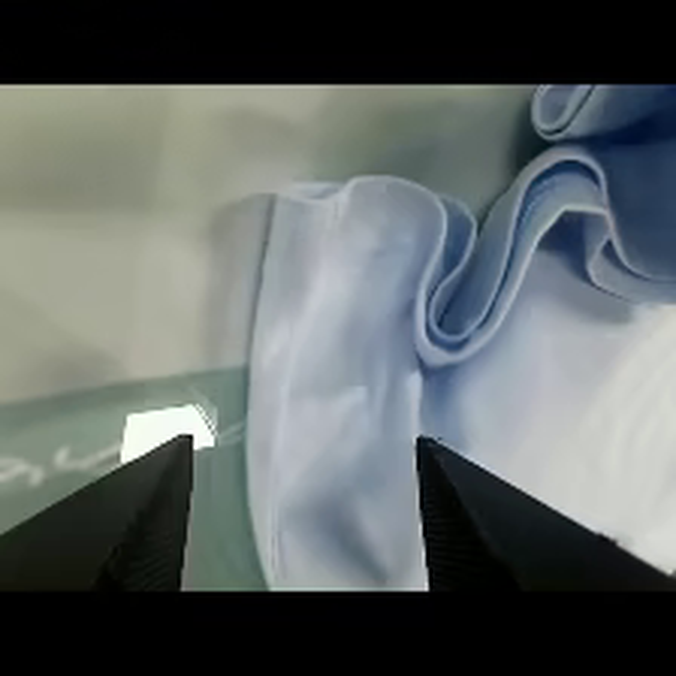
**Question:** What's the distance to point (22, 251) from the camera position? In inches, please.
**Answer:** It's roughly 5.6 in from the lens.

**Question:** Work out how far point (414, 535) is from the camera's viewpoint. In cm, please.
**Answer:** Its depth is about 28.0 cm.

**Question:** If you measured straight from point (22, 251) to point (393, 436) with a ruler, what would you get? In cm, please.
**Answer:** roughly 14.1 cm

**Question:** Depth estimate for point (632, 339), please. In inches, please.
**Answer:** About 13.0 in from the camera.

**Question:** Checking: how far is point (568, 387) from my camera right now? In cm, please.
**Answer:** The camera is 31.1 cm from point (568, 387).

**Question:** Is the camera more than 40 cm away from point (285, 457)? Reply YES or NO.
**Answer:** NO

